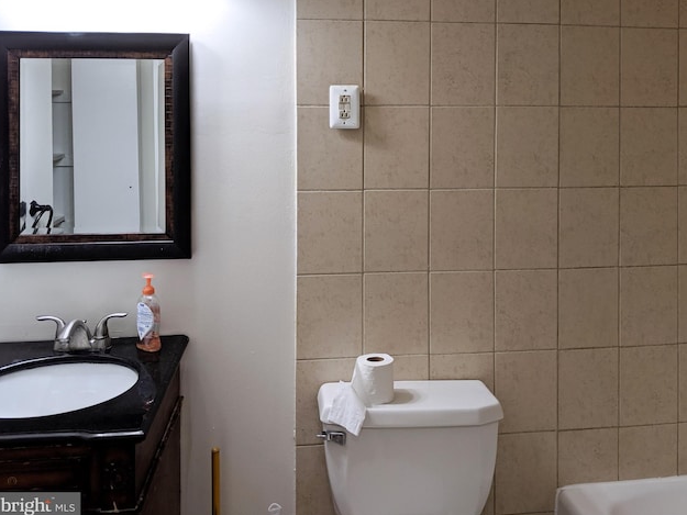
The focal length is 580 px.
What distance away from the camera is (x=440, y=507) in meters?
1.46

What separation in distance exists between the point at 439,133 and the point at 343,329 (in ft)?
2.00

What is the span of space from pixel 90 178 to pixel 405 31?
0.94 metres

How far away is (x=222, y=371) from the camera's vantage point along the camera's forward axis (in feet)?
5.42

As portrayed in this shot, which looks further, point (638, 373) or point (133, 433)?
point (638, 373)

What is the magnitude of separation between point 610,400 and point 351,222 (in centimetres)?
94

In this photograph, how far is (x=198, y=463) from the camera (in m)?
1.65

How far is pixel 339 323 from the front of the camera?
1.63m

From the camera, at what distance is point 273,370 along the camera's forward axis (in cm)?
166

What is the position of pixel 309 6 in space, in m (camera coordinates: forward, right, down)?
(1.57, -0.09, -0.68)

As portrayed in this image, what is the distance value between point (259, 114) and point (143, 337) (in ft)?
2.21

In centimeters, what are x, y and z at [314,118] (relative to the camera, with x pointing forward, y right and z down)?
(158, -8, -38)

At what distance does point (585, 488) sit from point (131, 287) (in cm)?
143

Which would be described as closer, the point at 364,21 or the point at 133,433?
the point at 133,433

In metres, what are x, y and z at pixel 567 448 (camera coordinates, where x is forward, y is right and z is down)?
(1.72, 0.66, 0.57)

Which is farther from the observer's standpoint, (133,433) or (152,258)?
(152,258)

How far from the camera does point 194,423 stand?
5.41 ft

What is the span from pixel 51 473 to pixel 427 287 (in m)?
1.01

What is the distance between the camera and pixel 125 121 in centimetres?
156

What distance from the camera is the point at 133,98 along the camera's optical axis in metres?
1.56

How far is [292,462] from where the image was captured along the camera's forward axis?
1681mm
